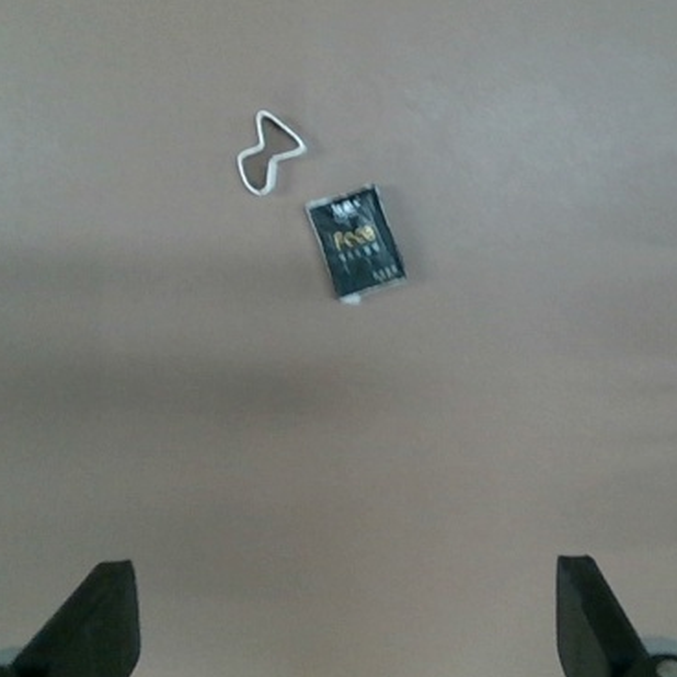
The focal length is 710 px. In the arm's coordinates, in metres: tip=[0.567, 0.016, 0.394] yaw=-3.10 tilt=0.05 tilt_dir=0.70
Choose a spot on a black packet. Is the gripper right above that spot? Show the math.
Black packet: at (355, 245)
Going straight down, the gripper lands at: (396, 314)
Gap right in the image ≈ -0.028 m
Gap up in the image ≈ 0.055 m
Image right, in the arm's axes = (cos(yaw), sin(yaw)) = (cos(-3.10), sin(-3.10)) = (-0.999, -0.042)
Image up, in the arm's axes = (-sin(yaw), cos(yaw)) = (0.042, -0.999)
Move = gap right × image right + gap up × image up = -0.028 × (-0.999, -0.042) + 0.055 × (0.042, -0.999) = (0.030, -0.054) m
New position = tip + move = (0.567, 0.016) + (0.030, -0.054) = (0.597, -0.038) m
Length of the move = √(0.030² + (-0.054)²) = 0.062 m
Lined up (within 0.02 m)? 0.062 ≥ 0.02, so no
